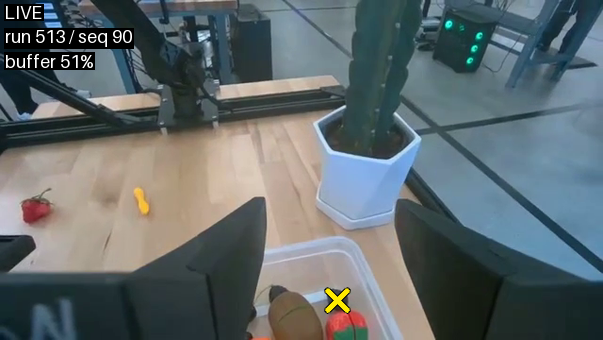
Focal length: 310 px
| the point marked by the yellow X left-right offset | Right 31 mm. |
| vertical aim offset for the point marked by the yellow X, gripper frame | Down 209 mm. |
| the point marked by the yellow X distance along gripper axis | 181 mm. |
